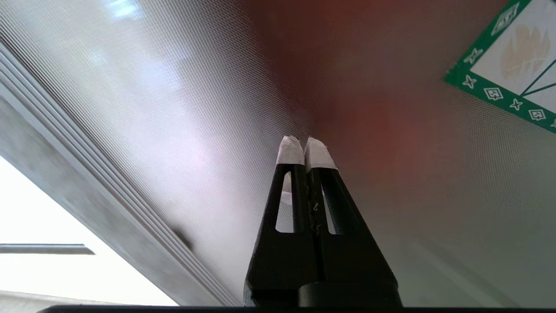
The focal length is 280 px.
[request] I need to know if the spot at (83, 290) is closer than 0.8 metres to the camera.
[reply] no
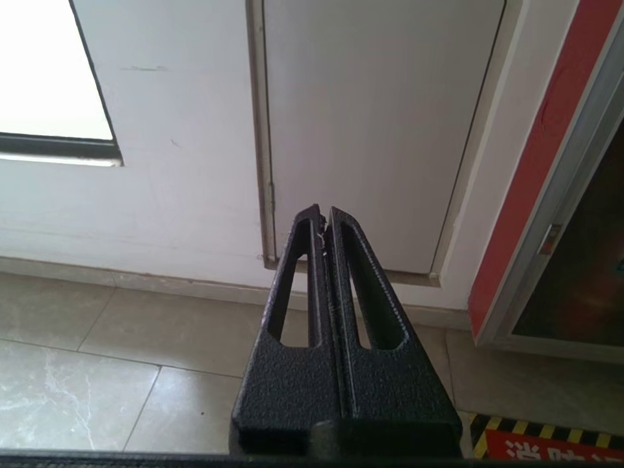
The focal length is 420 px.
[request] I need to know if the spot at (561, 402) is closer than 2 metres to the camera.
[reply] yes
